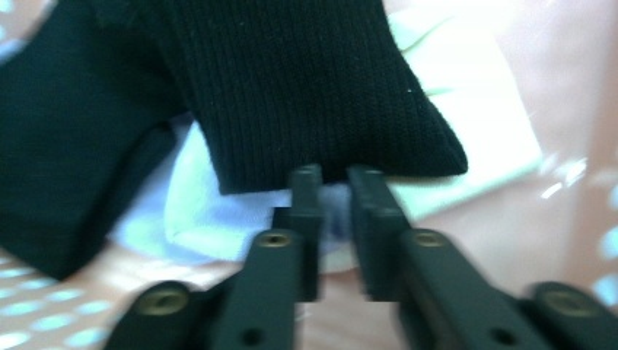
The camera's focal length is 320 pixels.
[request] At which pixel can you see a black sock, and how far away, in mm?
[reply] (305, 80), 93 mm
